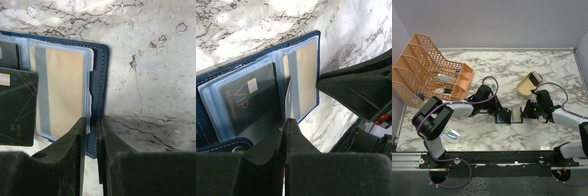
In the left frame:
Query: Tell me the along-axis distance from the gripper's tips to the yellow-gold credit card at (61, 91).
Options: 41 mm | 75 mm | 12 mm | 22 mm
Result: 22 mm
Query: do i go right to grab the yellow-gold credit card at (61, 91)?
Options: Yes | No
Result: No
